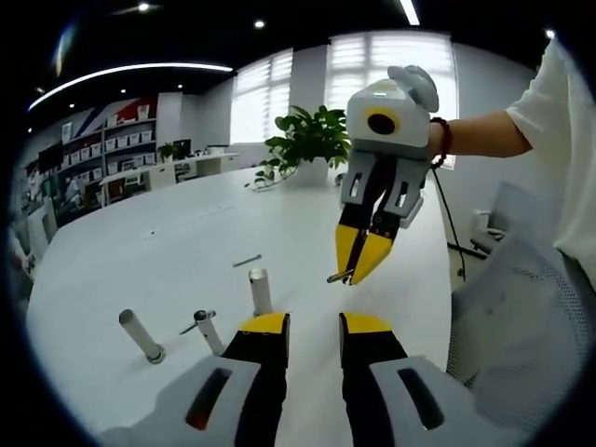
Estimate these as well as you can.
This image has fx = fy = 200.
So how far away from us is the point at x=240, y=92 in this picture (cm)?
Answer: Roughly 338.0 centimeters.
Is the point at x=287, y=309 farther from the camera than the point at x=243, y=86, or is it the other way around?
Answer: The point at x=243, y=86 is deeper.
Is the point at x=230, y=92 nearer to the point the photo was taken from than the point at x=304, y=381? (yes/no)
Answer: No
